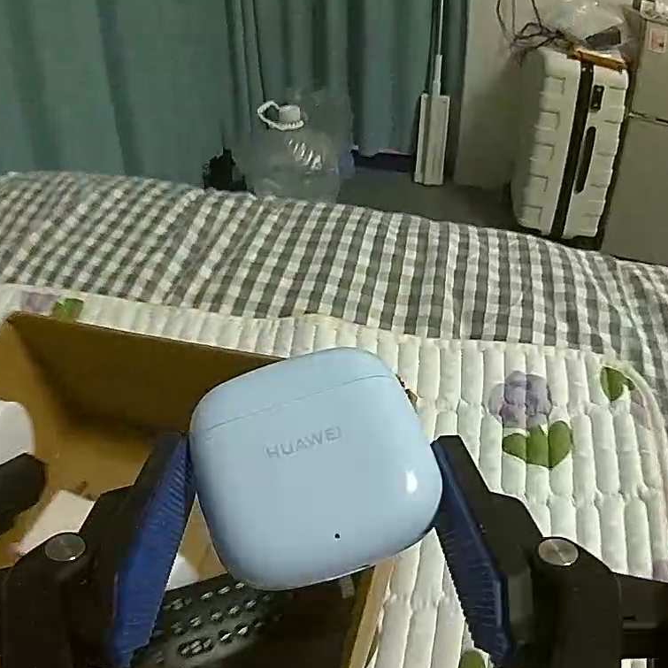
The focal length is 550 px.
<question>From this vantage point, how far off is the blue case at [314, 464]? Use inches. Roughly is fine.</question>
<answer>4 inches</answer>
<question>For the blue case at [314, 464], is its width over 3 inches? (Y/N)</question>
<answer>N</answer>
